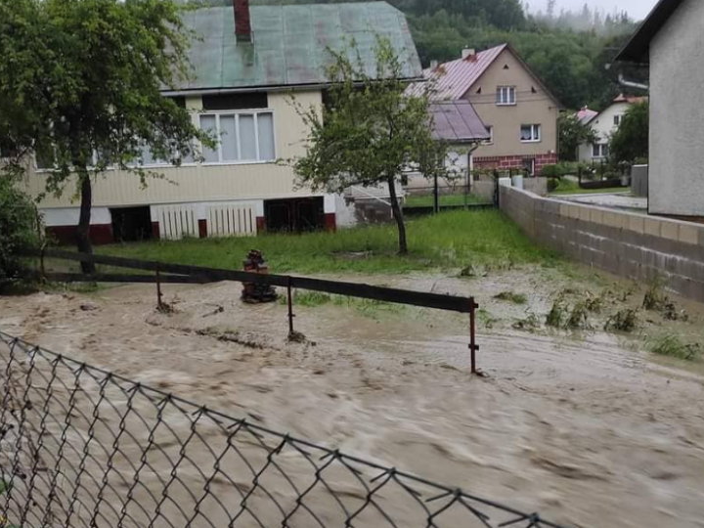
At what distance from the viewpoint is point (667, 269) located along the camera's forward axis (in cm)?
1050

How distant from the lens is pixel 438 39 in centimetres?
7613

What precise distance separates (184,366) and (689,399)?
454cm

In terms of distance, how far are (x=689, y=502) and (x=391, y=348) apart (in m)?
4.26

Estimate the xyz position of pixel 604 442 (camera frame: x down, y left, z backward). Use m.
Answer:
(1.26, -1.78, -5.20)

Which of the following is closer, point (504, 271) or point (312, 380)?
point (312, 380)

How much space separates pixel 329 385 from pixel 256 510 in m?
2.53

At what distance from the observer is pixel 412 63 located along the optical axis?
19.9 metres

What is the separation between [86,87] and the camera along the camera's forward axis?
43.0ft

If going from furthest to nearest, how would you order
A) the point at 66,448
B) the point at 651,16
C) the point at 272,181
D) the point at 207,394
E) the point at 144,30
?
the point at 272,181, the point at 651,16, the point at 144,30, the point at 207,394, the point at 66,448

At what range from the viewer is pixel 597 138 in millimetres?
56901

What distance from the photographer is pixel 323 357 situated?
7.75 meters

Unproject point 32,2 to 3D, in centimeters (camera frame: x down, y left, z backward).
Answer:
(-440, 536, -1260)

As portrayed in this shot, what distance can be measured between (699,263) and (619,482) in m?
6.03

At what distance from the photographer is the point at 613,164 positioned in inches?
1541

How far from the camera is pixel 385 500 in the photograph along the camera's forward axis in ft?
13.6

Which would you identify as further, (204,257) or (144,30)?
(204,257)

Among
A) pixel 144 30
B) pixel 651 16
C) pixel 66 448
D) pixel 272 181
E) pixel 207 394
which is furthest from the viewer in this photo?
pixel 272 181

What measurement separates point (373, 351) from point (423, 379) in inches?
54.0

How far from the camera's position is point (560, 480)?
14.8 feet

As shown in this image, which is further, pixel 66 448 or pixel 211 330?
pixel 211 330

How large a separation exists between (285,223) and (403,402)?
1521 centimetres

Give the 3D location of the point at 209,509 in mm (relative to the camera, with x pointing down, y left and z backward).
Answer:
(1336, 772, -4050)
